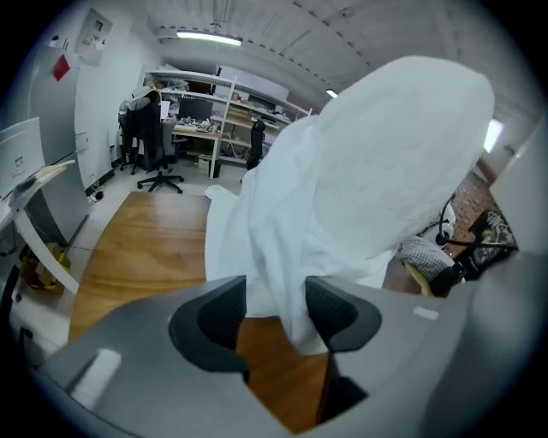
In this image, the depth of the surface at 205,115 is roughly 1.5m.
